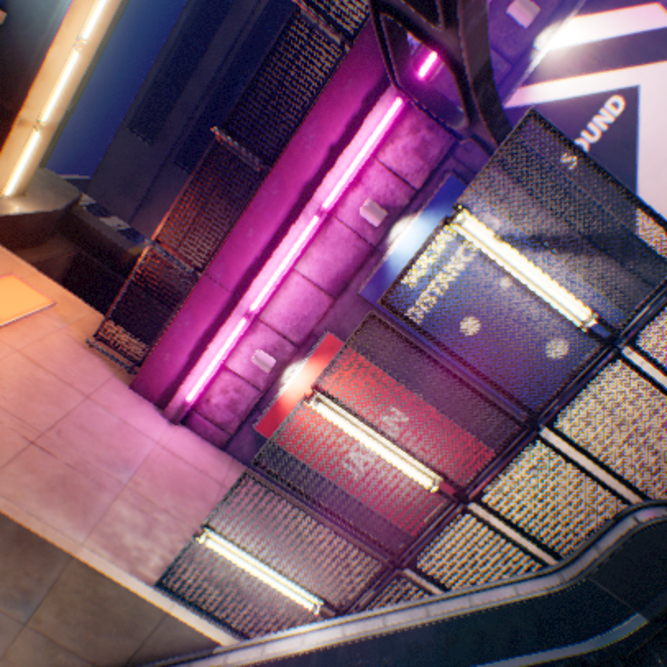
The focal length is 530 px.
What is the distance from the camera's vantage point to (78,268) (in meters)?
19.2

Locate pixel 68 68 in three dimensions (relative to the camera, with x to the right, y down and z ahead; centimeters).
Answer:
(-724, -715, 1437)

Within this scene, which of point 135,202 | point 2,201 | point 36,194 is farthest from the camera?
point 135,202

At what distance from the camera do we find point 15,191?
1570 centimetres

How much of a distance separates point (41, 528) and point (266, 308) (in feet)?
17.2

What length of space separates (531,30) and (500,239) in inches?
200

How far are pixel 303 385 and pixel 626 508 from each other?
19.4 ft

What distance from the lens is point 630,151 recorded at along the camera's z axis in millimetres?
9106

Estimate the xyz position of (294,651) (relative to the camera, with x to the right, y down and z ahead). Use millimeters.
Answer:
(-498, 4013, 6402)

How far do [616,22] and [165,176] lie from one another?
25.4 m

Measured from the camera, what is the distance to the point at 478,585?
6.45m

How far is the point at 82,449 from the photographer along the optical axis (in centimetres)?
837

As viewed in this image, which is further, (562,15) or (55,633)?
(562,15)

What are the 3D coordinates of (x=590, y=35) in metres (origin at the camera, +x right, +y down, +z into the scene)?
(4.01, -4.65, 8.67)

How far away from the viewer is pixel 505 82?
9.01 metres

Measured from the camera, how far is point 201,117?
28.9m

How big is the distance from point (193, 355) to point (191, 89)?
74.9 feet

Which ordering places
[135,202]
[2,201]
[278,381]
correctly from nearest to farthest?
[278,381] < [2,201] < [135,202]

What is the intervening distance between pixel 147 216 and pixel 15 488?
25609mm

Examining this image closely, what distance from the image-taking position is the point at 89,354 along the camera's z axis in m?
10.7

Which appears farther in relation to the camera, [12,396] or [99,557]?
[12,396]

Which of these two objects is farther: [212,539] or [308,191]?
[308,191]

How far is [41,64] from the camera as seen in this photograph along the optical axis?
44.0ft
